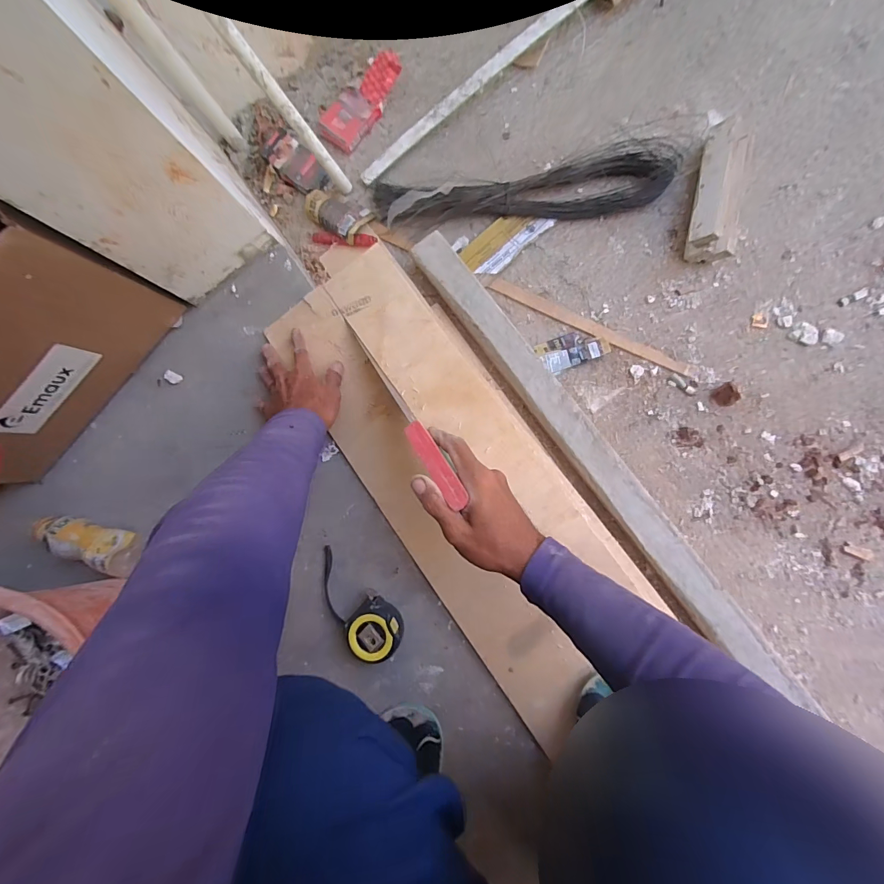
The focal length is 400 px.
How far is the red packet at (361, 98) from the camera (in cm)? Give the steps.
Edge pixels: (399, 56), (327, 141)
True size ≈ 18.1 cm
Size in pixels = √((399 − 327)² + (141 − 56)²) = 111 px
Depth = focal length × true size / size in pixels = 400 × 18.1 / 111 = 65.2 cm
